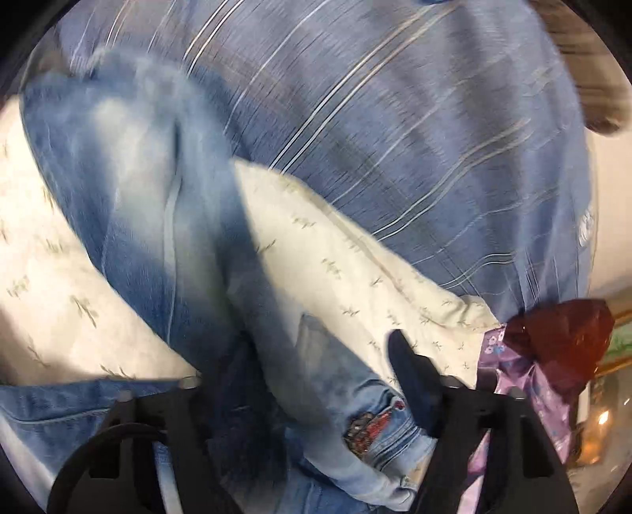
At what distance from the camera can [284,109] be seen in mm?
185

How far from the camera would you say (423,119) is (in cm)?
18.8

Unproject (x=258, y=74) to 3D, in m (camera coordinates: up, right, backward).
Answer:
(0.169, -0.052, -0.159)

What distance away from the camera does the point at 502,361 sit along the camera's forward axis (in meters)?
0.379

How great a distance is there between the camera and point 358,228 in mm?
271

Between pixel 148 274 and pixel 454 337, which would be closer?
pixel 148 274

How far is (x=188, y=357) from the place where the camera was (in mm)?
128

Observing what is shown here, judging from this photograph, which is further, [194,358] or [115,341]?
[194,358]

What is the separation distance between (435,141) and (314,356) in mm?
229

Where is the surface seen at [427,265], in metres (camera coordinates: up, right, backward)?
(0.006, 0.147, -0.308)

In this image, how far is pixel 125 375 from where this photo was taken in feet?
0.326

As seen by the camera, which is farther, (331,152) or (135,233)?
(331,152)

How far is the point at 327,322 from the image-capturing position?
203 millimetres

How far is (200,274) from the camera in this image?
0.480 ft

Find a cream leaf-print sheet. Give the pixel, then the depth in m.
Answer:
[335,257], 0.231 m

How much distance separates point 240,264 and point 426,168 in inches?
7.99

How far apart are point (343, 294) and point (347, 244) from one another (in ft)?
0.174

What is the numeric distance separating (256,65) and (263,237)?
15.6 centimetres
